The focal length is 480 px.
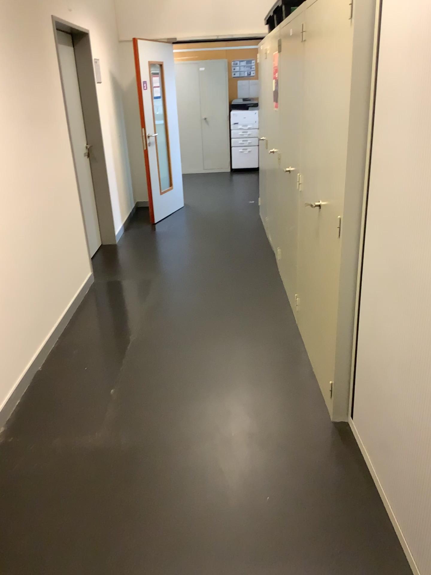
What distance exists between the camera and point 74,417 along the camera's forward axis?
7.89 feet

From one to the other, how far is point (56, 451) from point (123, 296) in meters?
1.74

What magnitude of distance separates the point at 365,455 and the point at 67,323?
221 centimetres

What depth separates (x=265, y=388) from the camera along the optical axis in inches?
101

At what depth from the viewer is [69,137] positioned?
395 centimetres

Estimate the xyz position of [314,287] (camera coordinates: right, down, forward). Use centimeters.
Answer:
(53, 3, 254)

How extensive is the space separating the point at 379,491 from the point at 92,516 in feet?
3.63

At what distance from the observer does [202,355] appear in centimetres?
292

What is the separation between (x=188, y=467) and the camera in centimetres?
206

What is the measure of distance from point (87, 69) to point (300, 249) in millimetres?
3034

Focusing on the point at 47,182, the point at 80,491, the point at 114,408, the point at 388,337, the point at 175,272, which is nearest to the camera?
the point at 388,337

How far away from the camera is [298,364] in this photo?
277cm

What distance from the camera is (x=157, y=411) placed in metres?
2.43

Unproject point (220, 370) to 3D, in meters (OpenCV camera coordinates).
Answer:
(0.03, 0.51, 2.75)

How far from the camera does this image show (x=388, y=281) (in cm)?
163

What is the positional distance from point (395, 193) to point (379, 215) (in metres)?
0.14

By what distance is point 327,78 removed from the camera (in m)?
2.05

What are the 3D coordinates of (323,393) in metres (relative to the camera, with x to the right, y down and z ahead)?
(0.56, 0.58, 2.46)

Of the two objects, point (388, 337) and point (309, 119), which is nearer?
point (388, 337)

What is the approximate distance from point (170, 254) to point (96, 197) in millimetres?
915

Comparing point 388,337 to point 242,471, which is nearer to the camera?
point 388,337

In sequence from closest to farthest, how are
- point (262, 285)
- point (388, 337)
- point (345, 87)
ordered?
point (388, 337) < point (345, 87) < point (262, 285)

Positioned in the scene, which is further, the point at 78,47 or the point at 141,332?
the point at 78,47
